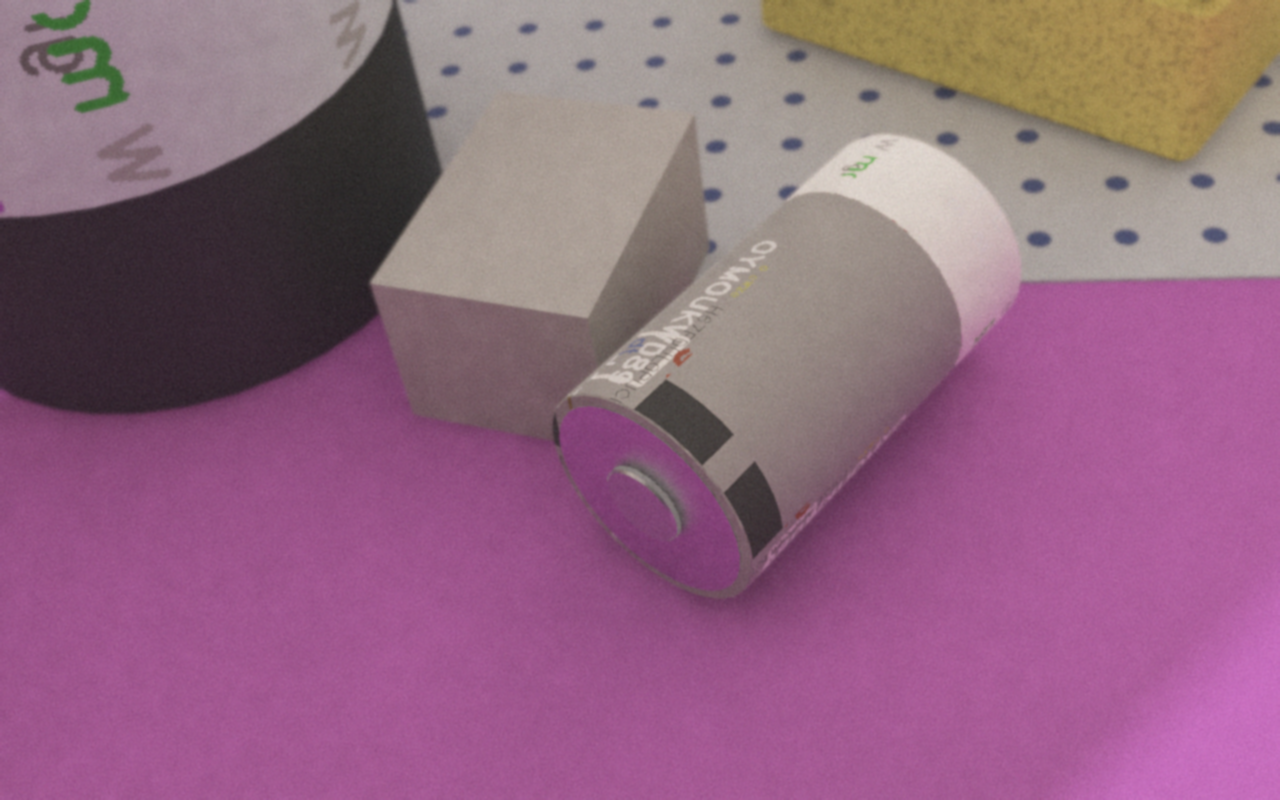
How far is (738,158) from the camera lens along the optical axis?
10.41 inches

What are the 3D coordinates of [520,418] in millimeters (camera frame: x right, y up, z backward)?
(-17, -3, -223)

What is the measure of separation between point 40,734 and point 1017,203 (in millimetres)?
165

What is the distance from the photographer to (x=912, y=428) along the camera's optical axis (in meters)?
0.22

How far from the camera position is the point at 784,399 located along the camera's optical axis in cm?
18.5

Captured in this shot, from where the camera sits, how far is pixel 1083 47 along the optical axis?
0.24 meters

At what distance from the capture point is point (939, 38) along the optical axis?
26.3 cm

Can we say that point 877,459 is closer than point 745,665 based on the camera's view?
No

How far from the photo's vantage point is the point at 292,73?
213mm

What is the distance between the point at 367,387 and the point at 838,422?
0.08m

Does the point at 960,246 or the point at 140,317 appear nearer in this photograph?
the point at 960,246

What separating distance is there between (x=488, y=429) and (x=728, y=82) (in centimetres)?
9.0

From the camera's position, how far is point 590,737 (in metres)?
0.19

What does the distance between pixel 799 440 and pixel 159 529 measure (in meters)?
0.10

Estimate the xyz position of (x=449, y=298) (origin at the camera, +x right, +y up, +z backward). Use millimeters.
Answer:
(-26, 14, -208)

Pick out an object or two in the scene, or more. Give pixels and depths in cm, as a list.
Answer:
- block [541,256]: 21.1 cm

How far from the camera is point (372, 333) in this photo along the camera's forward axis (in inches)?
9.67

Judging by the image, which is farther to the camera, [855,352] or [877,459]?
[877,459]
